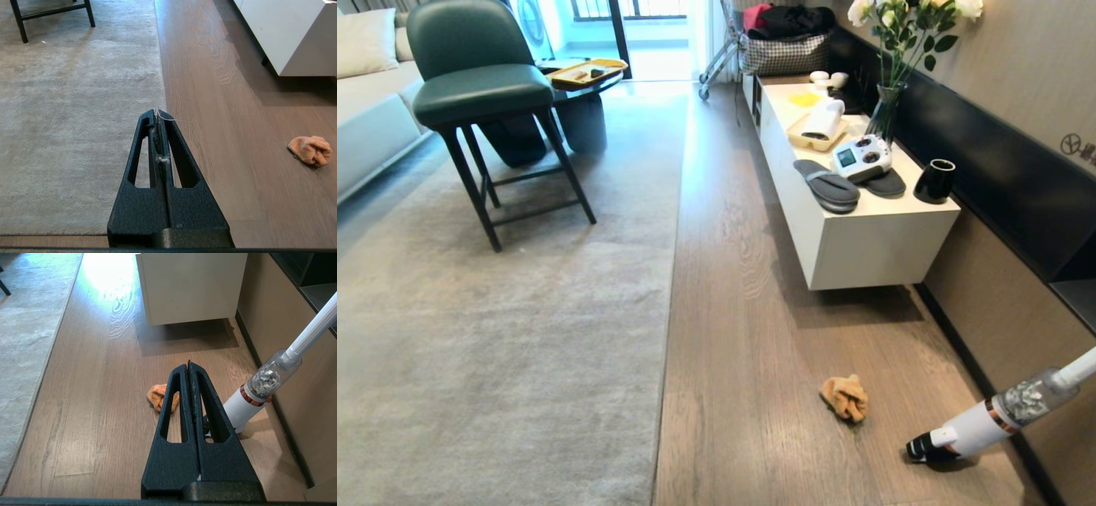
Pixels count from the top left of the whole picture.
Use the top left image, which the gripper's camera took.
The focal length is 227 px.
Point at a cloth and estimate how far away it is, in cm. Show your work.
Location: (310, 150)
Edge pixels: (306, 164), (313, 135)
Span in pixels = √((313 − 306)² + (164 − 135)²) = 30 px
Real span ≈ 10.8 cm
Distance from the camera = focal length × real span ÷ span in pixels = 227 × 10.8 ÷ 30 = 81.7 cm
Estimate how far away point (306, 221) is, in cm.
70.2
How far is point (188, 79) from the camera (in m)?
1.10
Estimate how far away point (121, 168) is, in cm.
81.4
